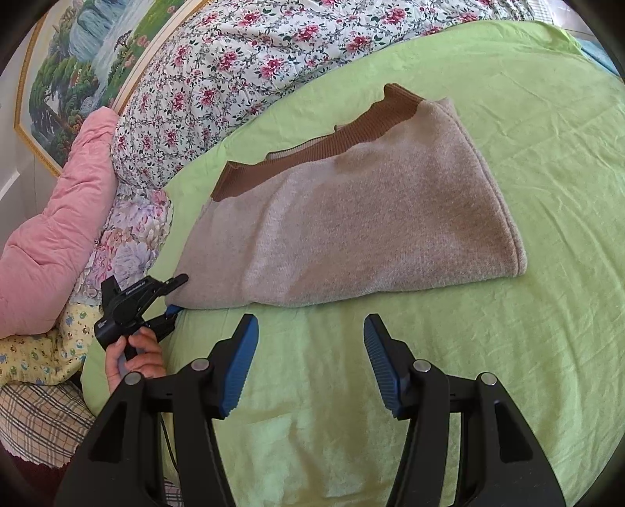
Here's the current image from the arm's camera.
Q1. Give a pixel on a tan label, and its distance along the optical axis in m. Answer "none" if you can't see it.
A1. none

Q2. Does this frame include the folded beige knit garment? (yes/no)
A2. yes

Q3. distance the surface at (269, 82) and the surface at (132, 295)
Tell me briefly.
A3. I get 0.485 m.

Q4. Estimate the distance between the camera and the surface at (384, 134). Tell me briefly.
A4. It's about 0.266 m away.

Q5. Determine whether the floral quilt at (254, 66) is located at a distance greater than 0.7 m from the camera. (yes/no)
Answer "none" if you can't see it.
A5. no

